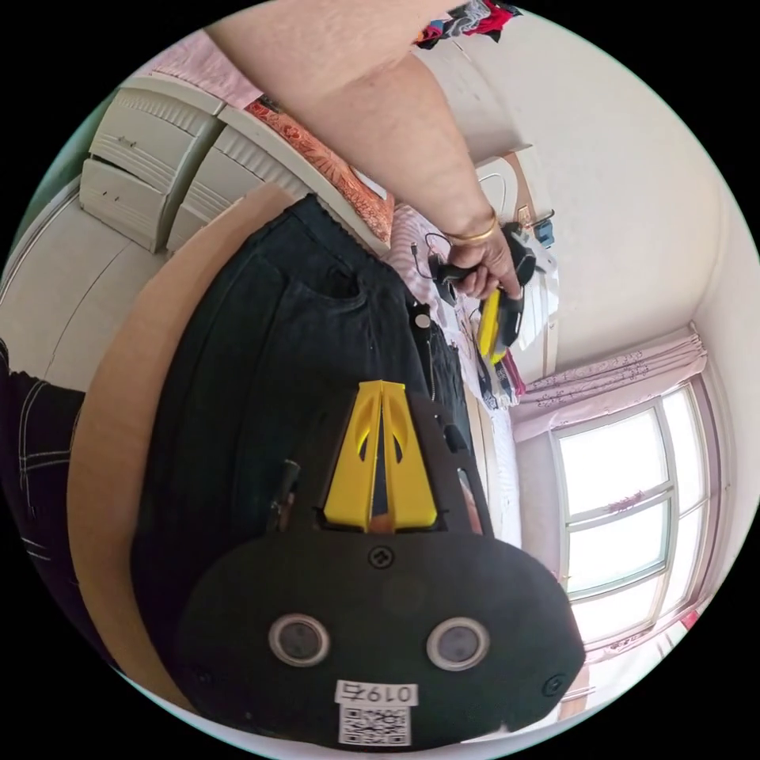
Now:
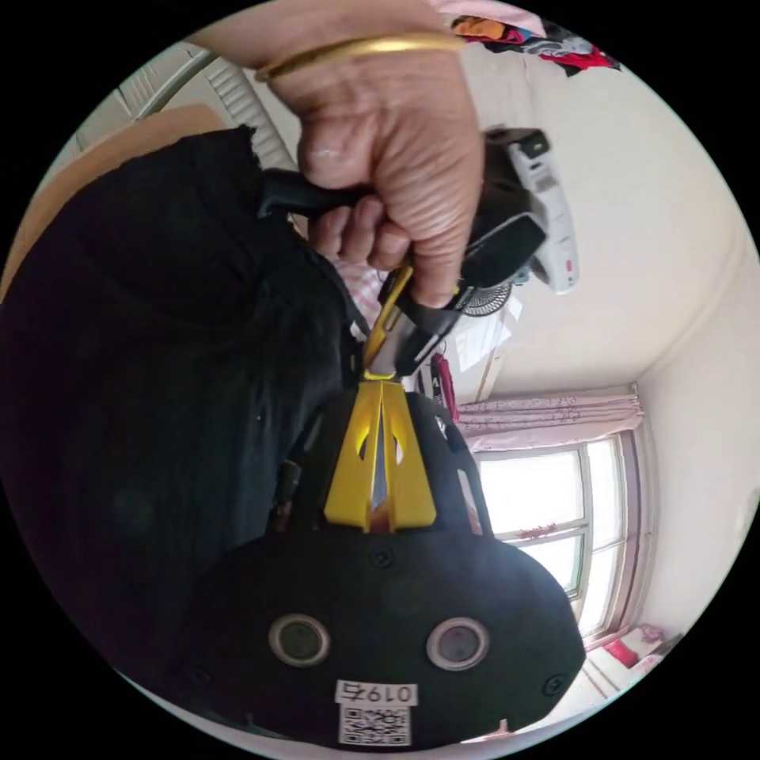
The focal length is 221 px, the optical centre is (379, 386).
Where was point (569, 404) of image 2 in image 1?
[635, 359]
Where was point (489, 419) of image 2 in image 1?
[560, 391]
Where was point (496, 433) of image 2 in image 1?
[570, 405]
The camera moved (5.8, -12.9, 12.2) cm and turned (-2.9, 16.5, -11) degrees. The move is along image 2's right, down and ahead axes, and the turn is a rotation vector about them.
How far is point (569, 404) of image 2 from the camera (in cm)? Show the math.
Match in image 1: (635, 359)
Lens distortion: too large to triangulate
Depth by eye ≈ 263.9 cm
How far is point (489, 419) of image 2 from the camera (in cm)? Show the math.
Match in image 1: (560, 391)
Lens distortion: too large to triangulate
Depth by eye ≈ 296.5 cm
